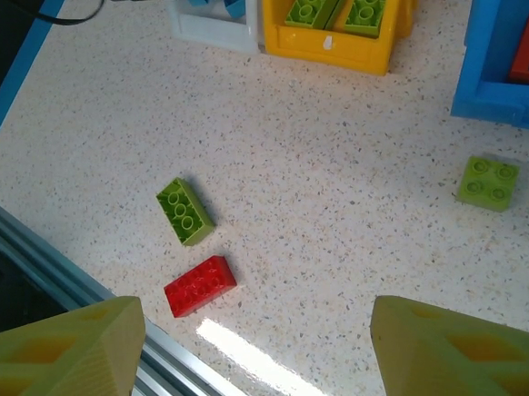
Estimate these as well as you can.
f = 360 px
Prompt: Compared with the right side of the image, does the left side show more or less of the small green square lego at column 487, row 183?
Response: less

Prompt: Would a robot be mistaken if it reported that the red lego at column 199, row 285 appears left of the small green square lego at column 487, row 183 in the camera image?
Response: no

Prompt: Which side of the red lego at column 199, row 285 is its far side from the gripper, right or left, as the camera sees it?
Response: left

